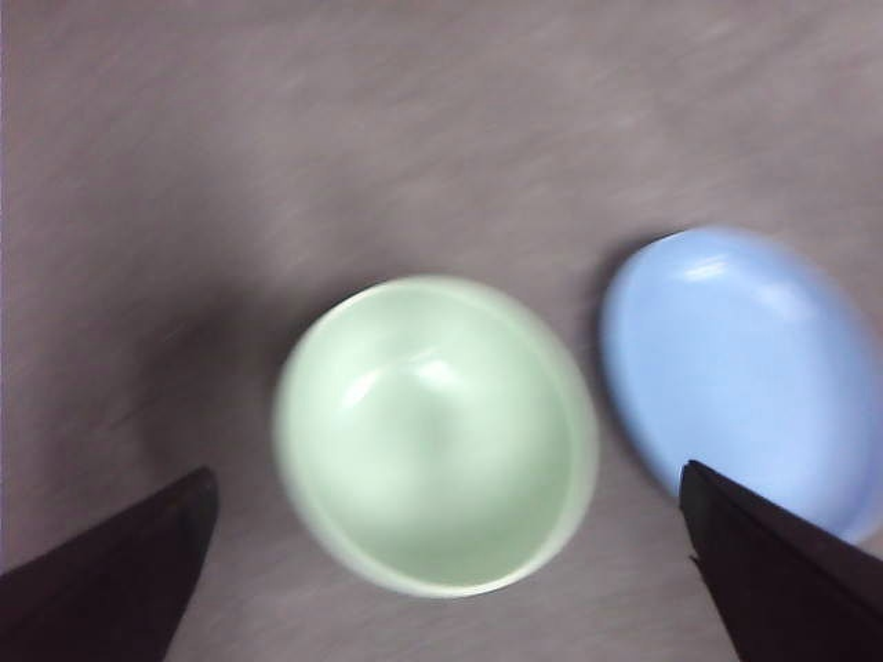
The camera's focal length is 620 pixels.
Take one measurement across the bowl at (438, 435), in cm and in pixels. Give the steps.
Physical span ≈ 14.0 cm
Edge pixels: (363, 291), (509, 584)
Span in the image = √((509 - 363)² + (584 - 291)²) = 327 px
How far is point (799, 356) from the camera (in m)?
0.421
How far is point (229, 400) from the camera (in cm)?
29.7
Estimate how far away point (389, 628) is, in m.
0.283
